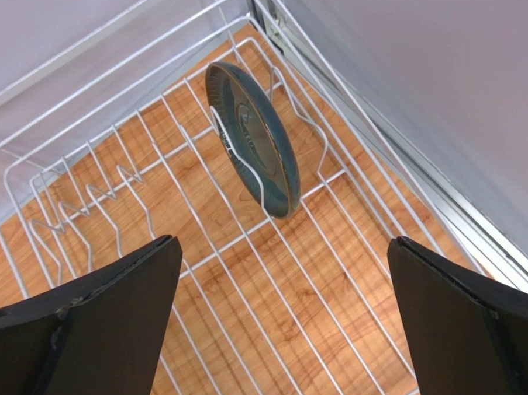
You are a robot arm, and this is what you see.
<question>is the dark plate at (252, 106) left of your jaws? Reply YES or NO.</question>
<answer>YES</answer>
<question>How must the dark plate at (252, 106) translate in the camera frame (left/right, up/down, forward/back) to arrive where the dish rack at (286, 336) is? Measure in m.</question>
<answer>0.024 meters to the right / 0.191 meters down / 0.093 meters forward</answer>
